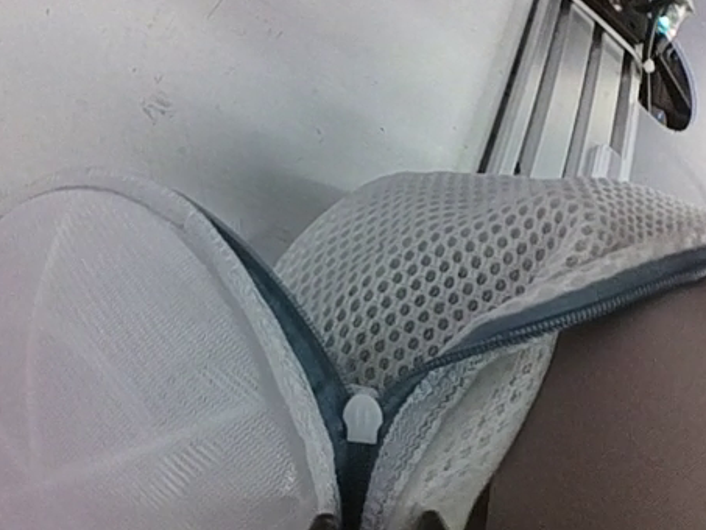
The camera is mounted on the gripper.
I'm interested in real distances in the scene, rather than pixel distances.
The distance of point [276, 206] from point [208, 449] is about 0.120 m.
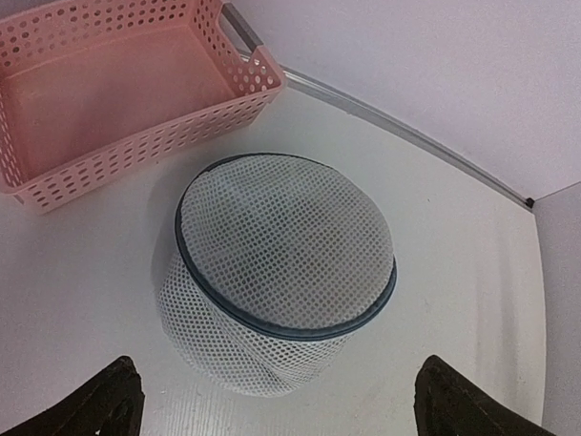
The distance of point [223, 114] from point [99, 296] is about 0.212 m.
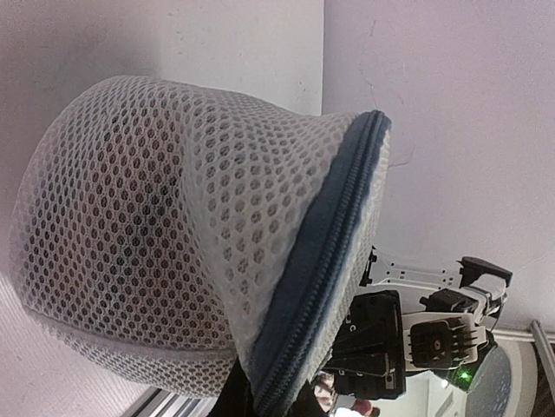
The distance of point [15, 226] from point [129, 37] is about 0.144 m.
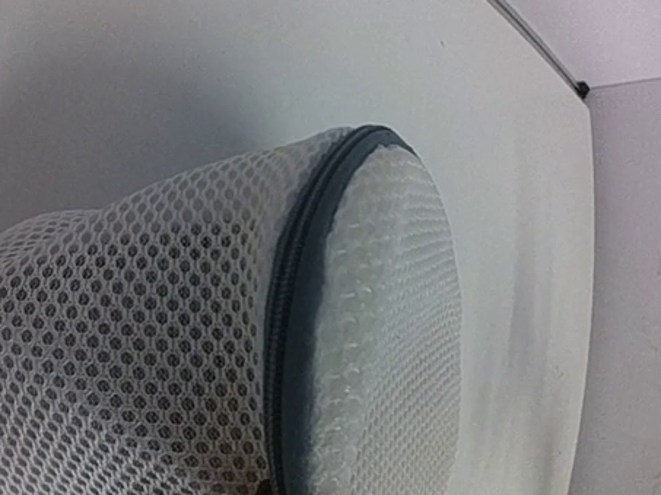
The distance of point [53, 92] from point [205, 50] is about 0.085 m.
